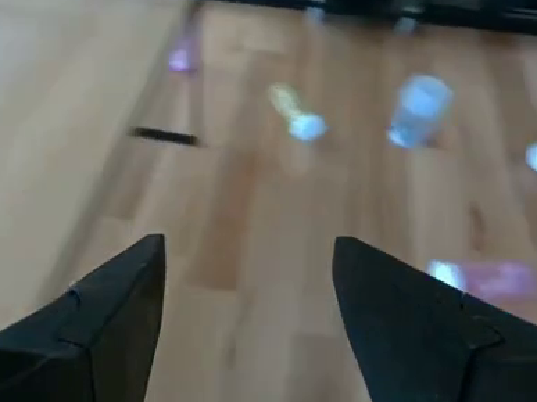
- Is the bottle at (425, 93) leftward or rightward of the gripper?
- right
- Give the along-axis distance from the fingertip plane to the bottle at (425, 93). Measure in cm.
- 27.4 cm
